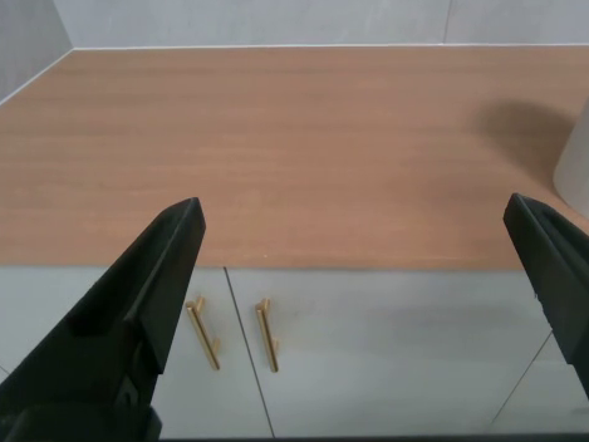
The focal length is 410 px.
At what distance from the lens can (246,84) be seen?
71.5cm

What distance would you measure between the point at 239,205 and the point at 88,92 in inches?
17.55

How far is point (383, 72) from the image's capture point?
28.67 inches

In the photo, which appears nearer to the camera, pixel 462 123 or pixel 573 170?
pixel 573 170

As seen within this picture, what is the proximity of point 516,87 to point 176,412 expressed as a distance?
82.9 centimetres

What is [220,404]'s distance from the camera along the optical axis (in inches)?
27.82

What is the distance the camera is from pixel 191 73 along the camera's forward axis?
2.525ft

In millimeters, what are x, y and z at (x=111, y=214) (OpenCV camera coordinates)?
(-197, -7, 456)

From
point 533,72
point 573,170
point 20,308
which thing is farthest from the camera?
point 533,72

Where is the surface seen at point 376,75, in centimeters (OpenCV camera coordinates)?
(14.6, -25.8, 71.9)

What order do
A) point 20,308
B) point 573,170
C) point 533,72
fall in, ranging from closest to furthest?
point 573,170, point 20,308, point 533,72

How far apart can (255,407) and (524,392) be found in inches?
17.36

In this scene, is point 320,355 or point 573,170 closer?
point 573,170

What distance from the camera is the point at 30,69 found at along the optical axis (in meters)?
0.811

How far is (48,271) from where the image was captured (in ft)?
1.469

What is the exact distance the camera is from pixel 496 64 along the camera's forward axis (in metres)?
0.740

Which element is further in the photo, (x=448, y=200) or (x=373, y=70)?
(x=373, y=70)

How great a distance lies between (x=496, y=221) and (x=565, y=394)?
1.303ft

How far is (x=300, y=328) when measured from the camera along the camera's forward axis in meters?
0.495

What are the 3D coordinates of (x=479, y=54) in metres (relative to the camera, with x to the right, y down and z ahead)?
(0.368, -0.331, 0.786)

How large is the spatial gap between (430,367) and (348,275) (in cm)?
26.0

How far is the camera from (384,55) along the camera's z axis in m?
0.799

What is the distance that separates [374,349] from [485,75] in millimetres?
516
